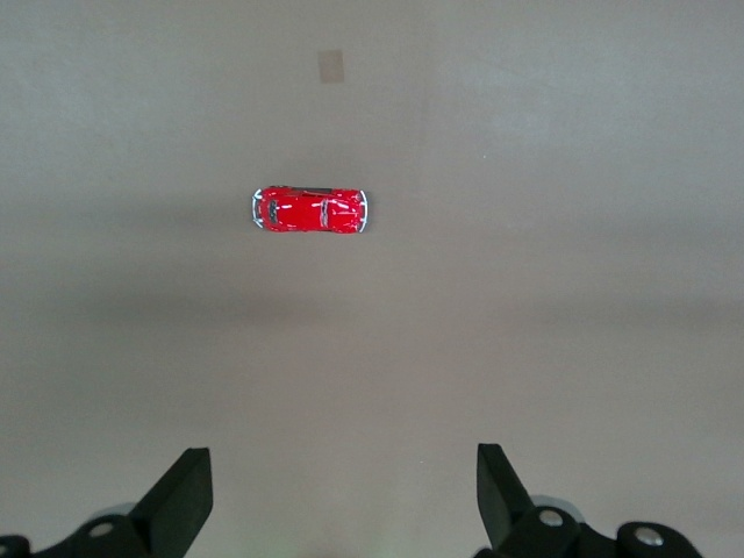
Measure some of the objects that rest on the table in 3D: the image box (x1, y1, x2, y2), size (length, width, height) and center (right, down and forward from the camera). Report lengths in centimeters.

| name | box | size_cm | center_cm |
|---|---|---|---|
| red toy car | [252, 186, 367, 234] | [11.4, 4.3, 3.3] | [-6.4, -7.1, 46.3] |

